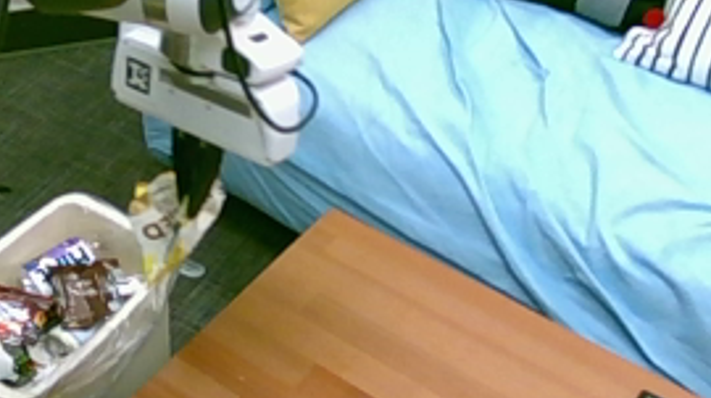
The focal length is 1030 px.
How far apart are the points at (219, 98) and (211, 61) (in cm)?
4.8
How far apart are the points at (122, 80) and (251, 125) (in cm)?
15.9
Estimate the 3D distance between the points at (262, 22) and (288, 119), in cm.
9.1
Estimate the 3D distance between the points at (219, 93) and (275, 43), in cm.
7.0
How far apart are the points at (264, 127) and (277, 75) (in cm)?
4.9
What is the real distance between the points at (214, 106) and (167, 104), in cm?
5.9
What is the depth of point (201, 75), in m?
0.91
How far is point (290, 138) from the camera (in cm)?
91.1
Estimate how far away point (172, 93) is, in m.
0.96
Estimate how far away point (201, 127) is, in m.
0.95
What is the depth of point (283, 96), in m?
0.89
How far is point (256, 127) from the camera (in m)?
0.91
